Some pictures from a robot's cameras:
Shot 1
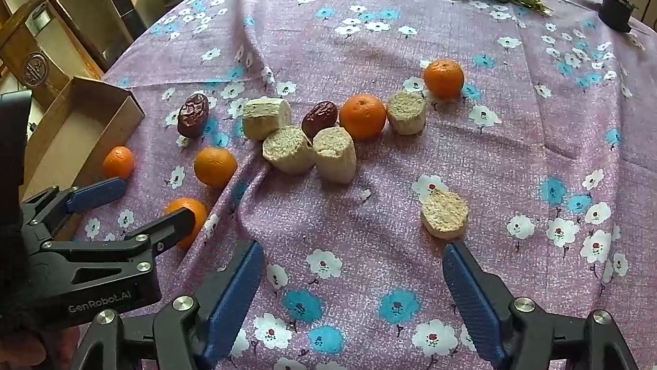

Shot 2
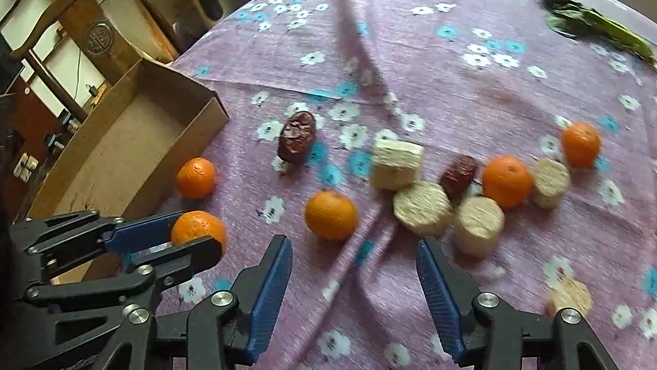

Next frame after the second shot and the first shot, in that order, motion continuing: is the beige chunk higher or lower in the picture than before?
higher
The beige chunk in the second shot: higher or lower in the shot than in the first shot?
lower
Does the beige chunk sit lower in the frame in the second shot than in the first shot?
yes
